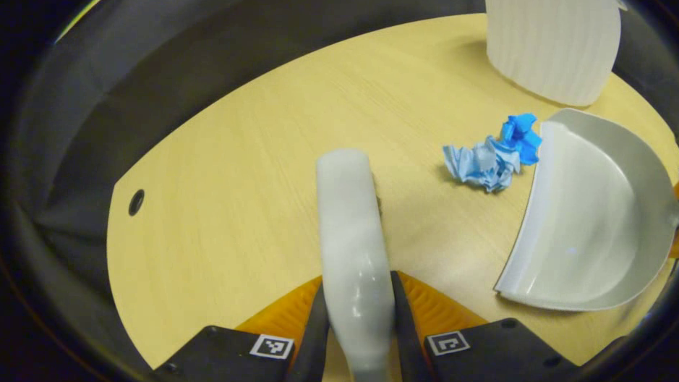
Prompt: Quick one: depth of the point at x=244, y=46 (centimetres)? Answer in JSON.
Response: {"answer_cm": 29.3}

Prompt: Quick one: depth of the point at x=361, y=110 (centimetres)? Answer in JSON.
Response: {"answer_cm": 24.1}

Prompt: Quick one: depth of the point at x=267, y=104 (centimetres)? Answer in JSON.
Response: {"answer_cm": 29.6}

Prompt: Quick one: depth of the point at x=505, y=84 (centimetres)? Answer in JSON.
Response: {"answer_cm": 21.2}

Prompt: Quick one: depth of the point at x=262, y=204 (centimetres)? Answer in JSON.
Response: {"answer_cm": 21.2}

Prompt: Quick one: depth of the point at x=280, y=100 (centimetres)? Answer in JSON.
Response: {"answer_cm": 29.1}

